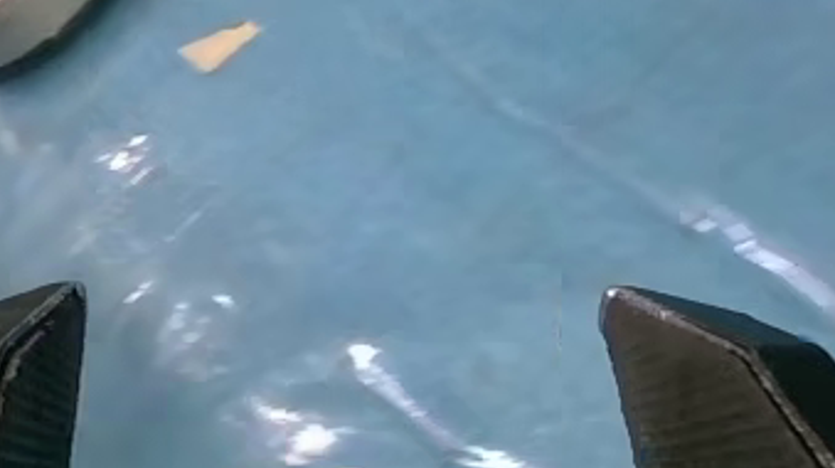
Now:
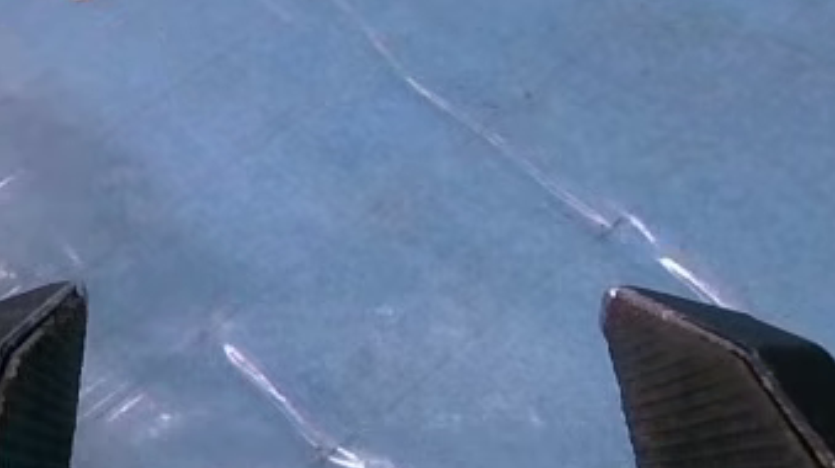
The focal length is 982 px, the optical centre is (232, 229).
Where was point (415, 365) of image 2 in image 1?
[528, 368]
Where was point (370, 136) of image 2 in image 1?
[474, 163]
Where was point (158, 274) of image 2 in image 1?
[300, 311]
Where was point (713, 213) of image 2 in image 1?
[796, 194]
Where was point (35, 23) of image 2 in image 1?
[174, 98]
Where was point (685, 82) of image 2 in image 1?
[764, 70]
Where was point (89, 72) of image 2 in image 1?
[225, 137]
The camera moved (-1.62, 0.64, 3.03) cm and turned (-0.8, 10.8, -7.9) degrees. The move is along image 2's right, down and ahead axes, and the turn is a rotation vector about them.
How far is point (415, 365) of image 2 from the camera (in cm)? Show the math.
Match in image 1: (528, 368)
Lens distortion: small
Without the rotation = (528, 368) rotated by (0.8, -10.8, 7.9) degrees = (315, 375)
Parallax in x = 315 - 415 = -100 px
Pixels from centre = 315 - 232 = 83 px
Depth = (focal length * move right - pixels from centre * move ahead) / parallax = (982 * (-1.62) - 83 * 3.03) / (-100) = (-1590.84 - 251.49) / (-100) = -1842.33 / (-100) = 18.4 cm
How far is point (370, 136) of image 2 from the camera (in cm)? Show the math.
Match in image 1: (474, 163)
Lens distortion: small
Without the rotation = (474, 163) rotated by (0.8, -10.8, 7.9) degrees = (292, 172)
Parallax in x = 292 - 370 = -78 px
Pixels from centre = 292 - 232 = 60 px
Depth = (focal length * move right - pixels from centre * move ahead) / parallax = (982 * (-1.62) - 60 * 3.03) / (-78) = (-1590.84 - 181.8) / (-78) = -1772.64 / (-78) = 22.7 cm
